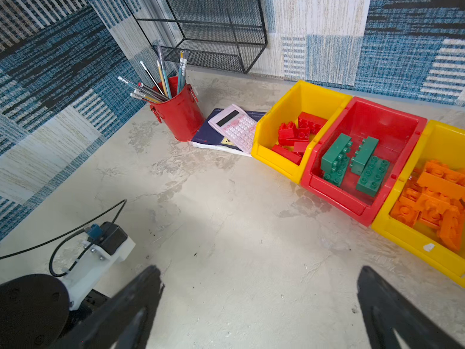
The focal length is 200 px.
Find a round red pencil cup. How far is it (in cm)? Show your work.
Location: (177, 111)
Opposite edges: (167, 125), (193, 91)
Size in pixels = sqrt((193 - 167)**2 + (125 - 91)**2) = 43 px
Physical size ~ 9.7 cm
Distance from the camera = focal length * physical size / size in pixels = 200 * 9.7 / 43 = 45.1 cm
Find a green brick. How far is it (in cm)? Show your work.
Location: (370, 180)
Opposite edges: (365, 193), (380, 158)
Size in pixels = sqrt((380 - 365)**2 + (193 - 158)**2) = 38 px
Physical size ~ 6.6 cm
Distance from the camera = focal length * physical size / size in pixels = 200 * 6.6 / 38 = 34.7 cm
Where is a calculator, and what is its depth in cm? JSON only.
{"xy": [233, 123], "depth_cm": 47.7}
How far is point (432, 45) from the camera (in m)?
0.389
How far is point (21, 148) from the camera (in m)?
0.498
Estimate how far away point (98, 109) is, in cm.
61.2
